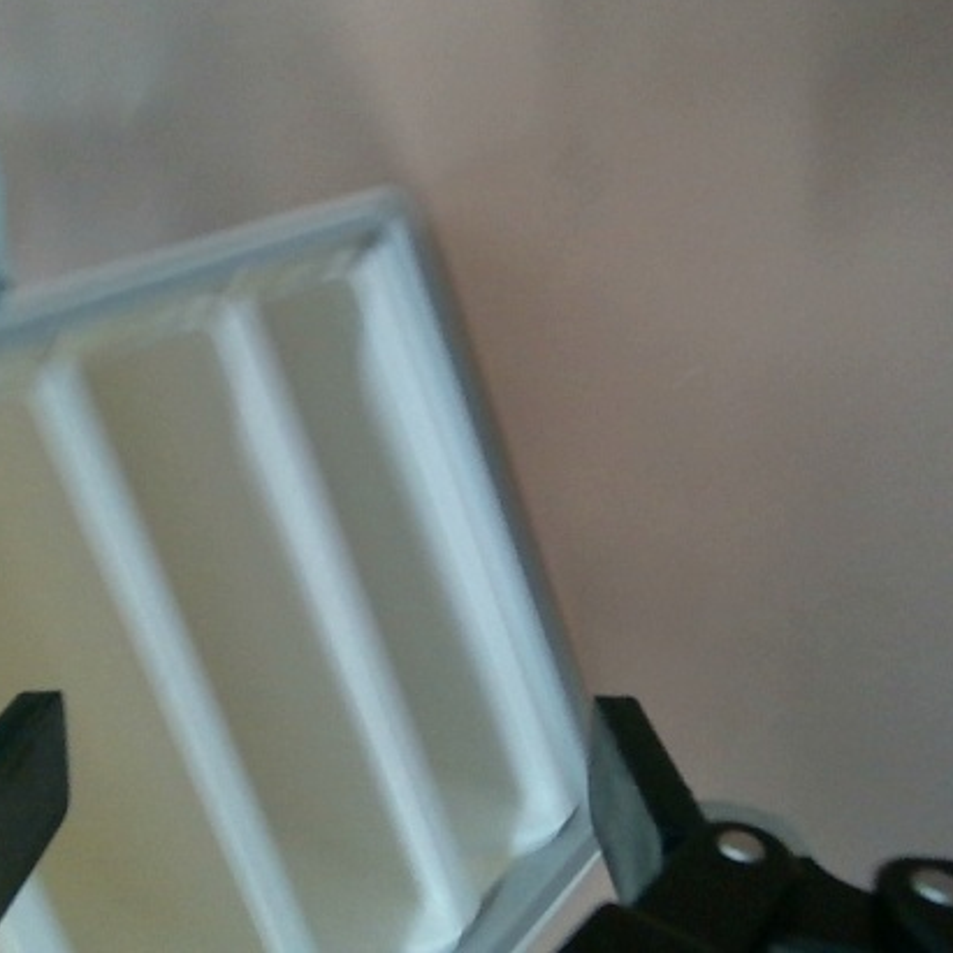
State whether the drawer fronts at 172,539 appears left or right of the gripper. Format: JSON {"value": "left"}
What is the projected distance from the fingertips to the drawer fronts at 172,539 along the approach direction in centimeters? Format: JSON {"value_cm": 12}
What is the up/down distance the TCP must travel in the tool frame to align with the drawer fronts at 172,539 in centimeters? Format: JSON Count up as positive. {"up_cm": 1}
